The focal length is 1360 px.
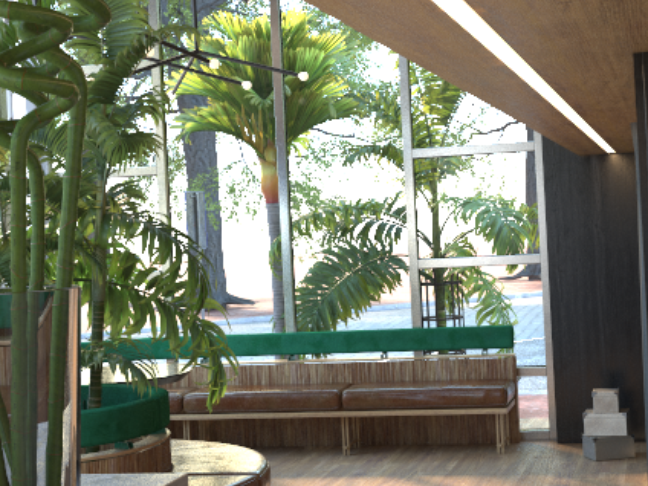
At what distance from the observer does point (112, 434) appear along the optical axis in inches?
247

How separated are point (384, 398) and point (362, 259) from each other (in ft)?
3.91

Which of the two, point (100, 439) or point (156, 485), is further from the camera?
point (100, 439)

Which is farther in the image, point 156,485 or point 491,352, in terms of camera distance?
point 491,352

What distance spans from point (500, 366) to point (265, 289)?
1896mm

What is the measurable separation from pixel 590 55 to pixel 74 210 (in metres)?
2.06

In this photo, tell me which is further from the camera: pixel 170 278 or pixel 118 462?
pixel 170 278

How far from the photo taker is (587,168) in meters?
9.49

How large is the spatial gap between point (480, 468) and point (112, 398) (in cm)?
276

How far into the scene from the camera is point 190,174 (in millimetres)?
10459

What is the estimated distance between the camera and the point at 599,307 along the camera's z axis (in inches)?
374

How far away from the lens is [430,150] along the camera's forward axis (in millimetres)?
9930

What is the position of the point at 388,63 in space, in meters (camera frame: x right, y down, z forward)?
(0.48, -1.33, 10.05)

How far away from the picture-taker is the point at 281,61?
10232mm

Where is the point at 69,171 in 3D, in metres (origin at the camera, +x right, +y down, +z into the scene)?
(-0.32, -0.09, 1.70)

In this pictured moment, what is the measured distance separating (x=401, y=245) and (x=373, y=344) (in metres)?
0.77

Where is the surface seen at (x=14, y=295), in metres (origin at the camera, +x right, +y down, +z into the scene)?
(-0.36, 0.06, 1.60)

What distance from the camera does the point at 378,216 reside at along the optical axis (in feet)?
33.1

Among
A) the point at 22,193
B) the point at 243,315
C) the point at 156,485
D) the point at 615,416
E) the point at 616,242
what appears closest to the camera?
the point at 22,193

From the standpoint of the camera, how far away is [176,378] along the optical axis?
8.53 metres

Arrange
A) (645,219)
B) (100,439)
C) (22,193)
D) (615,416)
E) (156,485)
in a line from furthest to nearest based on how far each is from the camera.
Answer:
(615,416), (100,439), (645,219), (156,485), (22,193)

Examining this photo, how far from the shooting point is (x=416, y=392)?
9383 mm

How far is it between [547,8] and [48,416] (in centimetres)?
141
